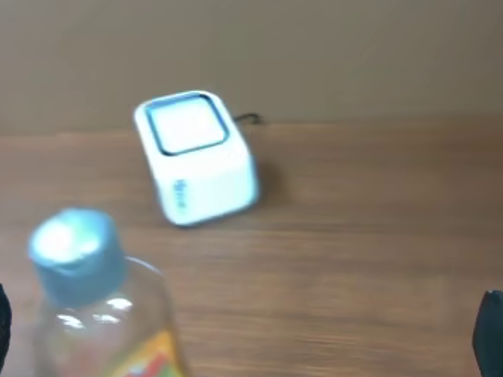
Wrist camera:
lateral offset of the bottle at pixel x=109, y=359 from the gripper fingers? No need to be exact. Write numbers in words.

two inches to the left

I'd like the distance from the camera to the bottle at pixel x=109, y=359. No need to be exact. Write numbers in words.

seven inches

What's the tool-frame vertical offset between the gripper's line and the bottle at pixel x=109, y=359? No need to be exact. Write numbers in words.

three inches down

